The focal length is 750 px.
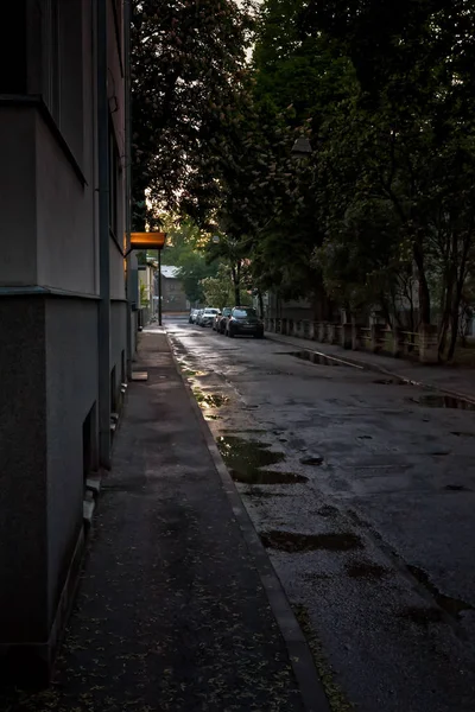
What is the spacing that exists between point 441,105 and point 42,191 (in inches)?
534

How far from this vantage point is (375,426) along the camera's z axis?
11648 millimetres

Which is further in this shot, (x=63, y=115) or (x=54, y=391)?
(x=63, y=115)

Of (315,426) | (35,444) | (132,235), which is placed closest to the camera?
(35,444)

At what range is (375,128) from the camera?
21.4 metres

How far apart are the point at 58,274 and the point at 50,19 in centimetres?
148

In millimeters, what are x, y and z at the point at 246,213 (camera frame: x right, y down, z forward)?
(224, -3597, 18922)

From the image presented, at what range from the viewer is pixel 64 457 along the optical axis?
4.32 meters

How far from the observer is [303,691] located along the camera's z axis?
136 inches

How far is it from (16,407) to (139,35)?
16.9m

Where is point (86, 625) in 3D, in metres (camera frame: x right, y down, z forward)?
(-0.84, 1.49, 4.16)

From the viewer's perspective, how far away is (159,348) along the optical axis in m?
31.6

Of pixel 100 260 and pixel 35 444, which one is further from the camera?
pixel 100 260

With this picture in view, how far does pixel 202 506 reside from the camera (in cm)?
673

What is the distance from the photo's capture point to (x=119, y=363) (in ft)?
42.4

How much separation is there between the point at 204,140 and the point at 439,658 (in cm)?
1603

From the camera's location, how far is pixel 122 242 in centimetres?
1418

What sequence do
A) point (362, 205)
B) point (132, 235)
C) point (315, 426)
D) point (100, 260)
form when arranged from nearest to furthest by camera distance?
point (100, 260) < point (315, 426) < point (132, 235) < point (362, 205)

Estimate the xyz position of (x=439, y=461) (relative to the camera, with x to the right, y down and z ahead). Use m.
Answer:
(2.43, 1.26, 9.04)

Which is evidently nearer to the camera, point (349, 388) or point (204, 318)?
point (349, 388)

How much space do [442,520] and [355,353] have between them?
22834 mm

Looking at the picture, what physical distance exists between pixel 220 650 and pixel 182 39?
1655 centimetres

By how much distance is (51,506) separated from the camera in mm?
3721
